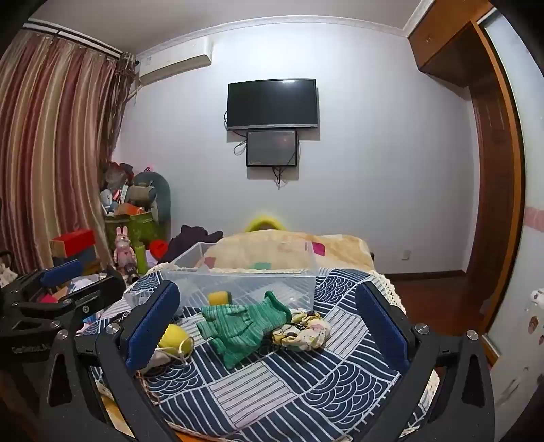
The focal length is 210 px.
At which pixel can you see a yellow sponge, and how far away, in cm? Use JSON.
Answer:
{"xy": [220, 298], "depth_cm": 26.1}

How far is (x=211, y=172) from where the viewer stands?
1711 millimetres

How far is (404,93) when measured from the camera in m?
1.27

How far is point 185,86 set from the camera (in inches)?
61.88

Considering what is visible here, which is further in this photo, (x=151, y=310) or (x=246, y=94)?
(x=246, y=94)

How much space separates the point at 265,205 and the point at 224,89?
1.10m

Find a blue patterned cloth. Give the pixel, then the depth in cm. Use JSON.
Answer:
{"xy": [289, 384], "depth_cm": 17.9}

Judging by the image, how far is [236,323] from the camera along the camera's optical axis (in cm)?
23.2

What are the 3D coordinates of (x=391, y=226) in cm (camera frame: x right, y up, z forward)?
(106.1, -0.5, 155.7)

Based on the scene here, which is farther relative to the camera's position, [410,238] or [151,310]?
[410,238]

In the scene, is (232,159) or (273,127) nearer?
(273,127)

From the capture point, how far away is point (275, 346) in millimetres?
240

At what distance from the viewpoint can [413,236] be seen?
60.49 inches

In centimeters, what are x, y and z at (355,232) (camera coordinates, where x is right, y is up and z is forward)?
(73.2, -5.2, 162.5)

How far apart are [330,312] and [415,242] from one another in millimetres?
1768

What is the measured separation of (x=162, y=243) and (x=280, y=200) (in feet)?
3.13

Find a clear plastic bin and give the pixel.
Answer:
[245,278]

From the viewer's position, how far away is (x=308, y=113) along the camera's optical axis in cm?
142.6

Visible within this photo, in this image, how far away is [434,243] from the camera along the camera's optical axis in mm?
1507

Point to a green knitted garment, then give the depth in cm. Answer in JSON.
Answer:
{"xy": [245, 322], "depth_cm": 23.7}

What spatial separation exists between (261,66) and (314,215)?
137.4 centimetres
